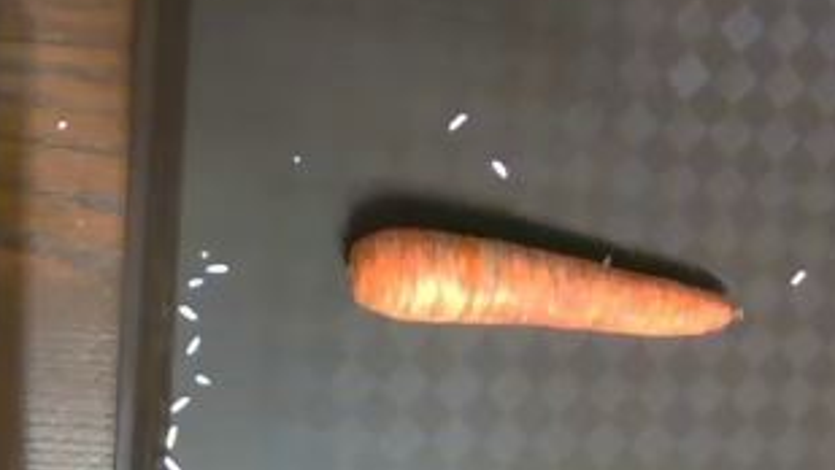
For the black tray @ (x=587, y=41) to reach the carrot stick @ (x=431, y=276), which vertical direction in the image does it need to move?
Answer:
Down
The carrot stick @ (x=431, y=276) narrower than 0.009m? (Y/N)
Answer:
N
In relation to the carrot stick @ (x=431, y=276), is the black tray @ (x=587, y=41) right or left in the image?
Answer:
Right
